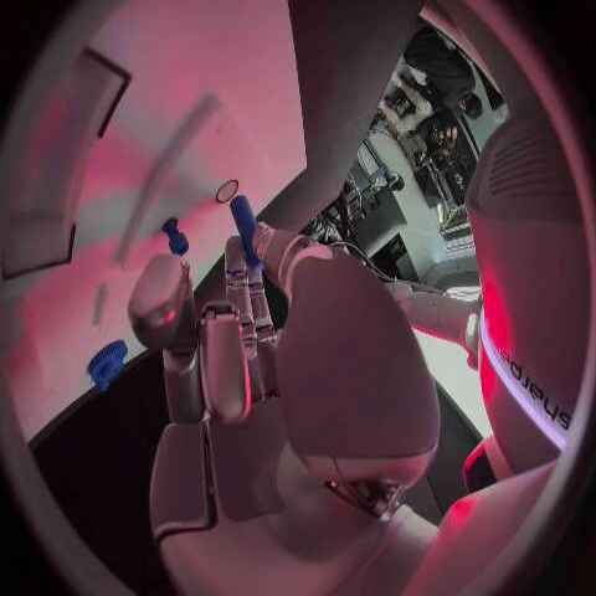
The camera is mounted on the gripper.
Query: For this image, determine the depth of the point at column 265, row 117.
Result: About 0.091 meters.
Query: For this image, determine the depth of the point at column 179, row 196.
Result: About 0.088 meters.
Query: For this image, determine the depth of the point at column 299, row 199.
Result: About 0.318 meters.
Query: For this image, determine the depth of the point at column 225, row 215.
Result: About 0.157 meters.
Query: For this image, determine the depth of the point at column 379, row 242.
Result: About 1.350 meters.
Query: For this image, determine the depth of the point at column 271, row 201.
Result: About 0.231 meters.
